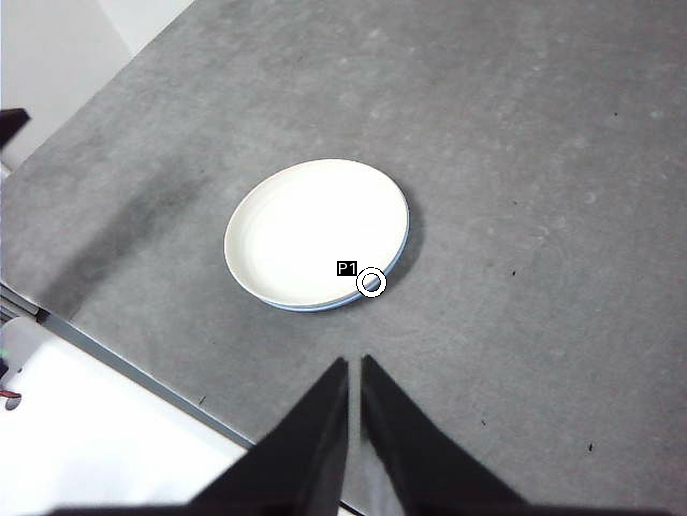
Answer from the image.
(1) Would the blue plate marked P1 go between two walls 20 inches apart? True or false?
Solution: True
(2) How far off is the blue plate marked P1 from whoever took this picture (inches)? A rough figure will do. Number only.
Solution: 19
